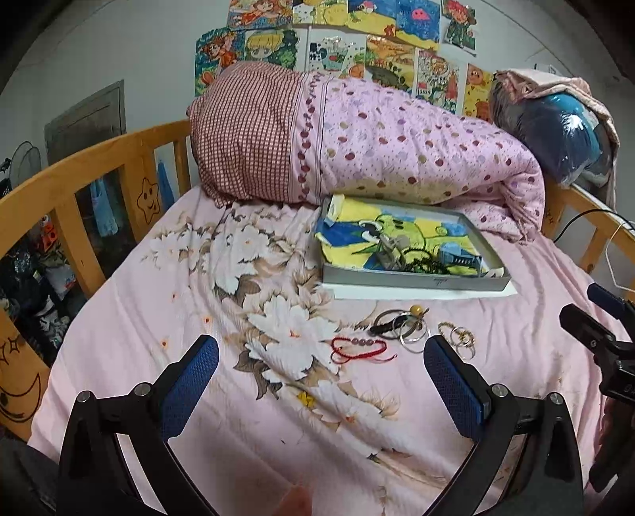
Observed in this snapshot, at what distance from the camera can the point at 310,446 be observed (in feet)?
0.561

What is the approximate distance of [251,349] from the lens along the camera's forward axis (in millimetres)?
235

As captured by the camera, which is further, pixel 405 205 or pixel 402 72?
pixel 402 72

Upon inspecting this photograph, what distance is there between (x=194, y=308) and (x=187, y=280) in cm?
4.9

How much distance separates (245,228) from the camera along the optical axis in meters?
0.464

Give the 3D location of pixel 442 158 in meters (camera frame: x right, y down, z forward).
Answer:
(0.265, -0.233, 0.434)

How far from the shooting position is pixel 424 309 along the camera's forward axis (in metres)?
0.325

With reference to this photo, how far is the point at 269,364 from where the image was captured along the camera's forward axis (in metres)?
0.225

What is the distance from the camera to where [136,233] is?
0.398 metres

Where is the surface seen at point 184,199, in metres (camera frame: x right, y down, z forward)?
(-0.312, -0.160, 0.492)

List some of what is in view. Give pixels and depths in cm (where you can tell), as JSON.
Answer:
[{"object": "shallow grey box", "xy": [413, 279], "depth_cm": 34.5}, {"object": "gold chain", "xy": [460, 337]}, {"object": "red cord bracelet", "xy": [357, 349]}, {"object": "rolled pink quilt", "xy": [377, 147], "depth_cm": 44.7}]

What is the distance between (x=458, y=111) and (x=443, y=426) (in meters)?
1.457

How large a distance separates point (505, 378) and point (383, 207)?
434mm

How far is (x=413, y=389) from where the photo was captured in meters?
0.225

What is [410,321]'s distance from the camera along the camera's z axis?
30.0cm

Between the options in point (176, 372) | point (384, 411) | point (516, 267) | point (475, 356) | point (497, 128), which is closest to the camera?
point (176, 372)

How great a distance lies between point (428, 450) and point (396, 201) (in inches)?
19.64

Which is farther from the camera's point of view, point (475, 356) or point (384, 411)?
point (475, 356)
